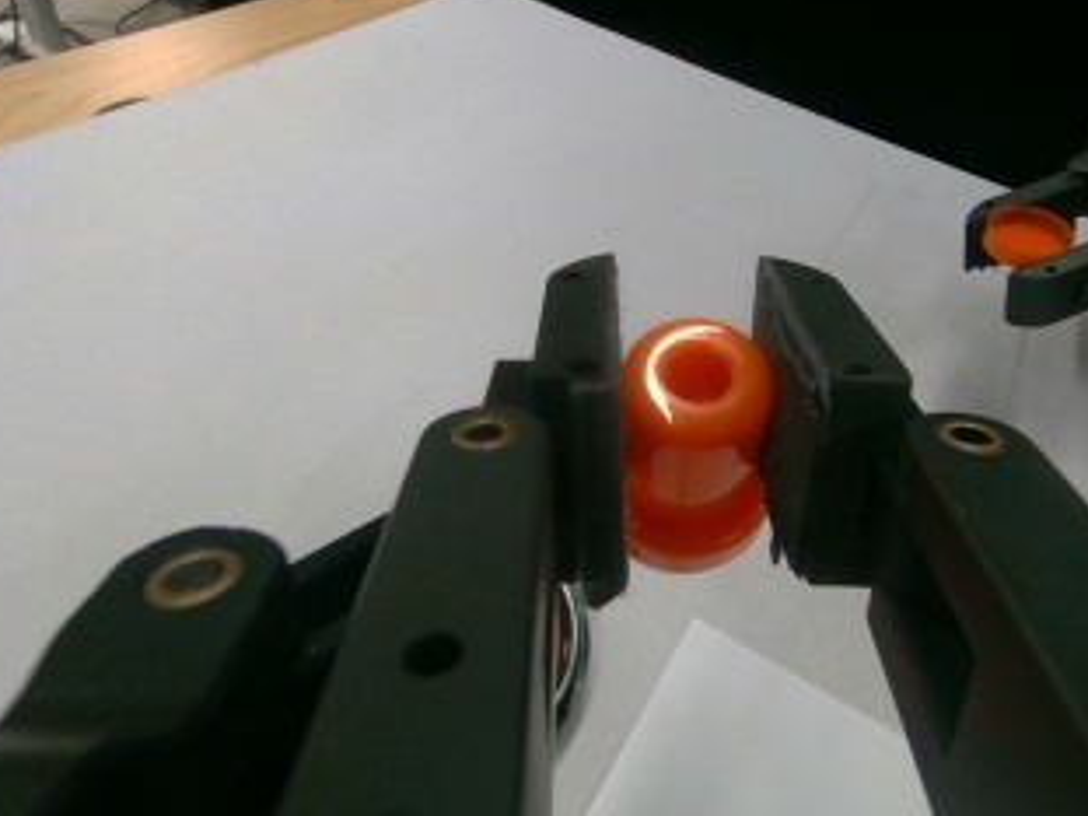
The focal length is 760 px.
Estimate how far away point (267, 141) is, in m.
0.341
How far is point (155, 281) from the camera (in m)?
0.262
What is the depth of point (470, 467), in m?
0.068
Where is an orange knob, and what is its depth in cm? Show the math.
Location: (697, 372)
Edges: (697, 320), (697, 569)
Apparent span = 569 - 320 = 249 px
Actual span ≈ 3.3 cm
Depth = focal length · actual span / apparent span = 760 · 3.3 / 249 = 10.1 cm
